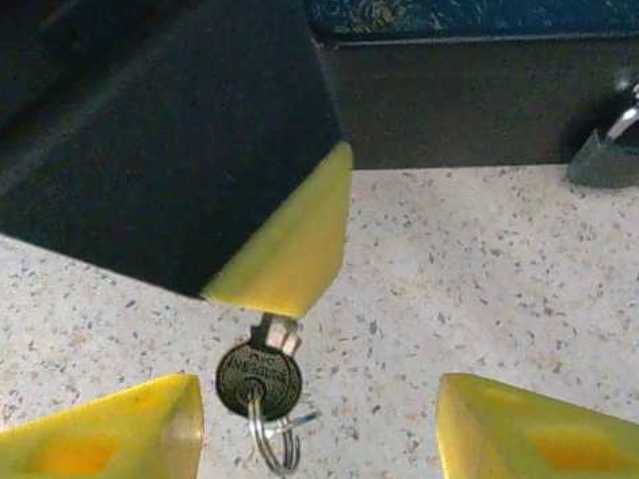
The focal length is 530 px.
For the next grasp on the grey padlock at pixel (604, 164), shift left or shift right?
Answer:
right
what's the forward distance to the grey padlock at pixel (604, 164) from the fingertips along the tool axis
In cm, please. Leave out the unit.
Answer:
11.7
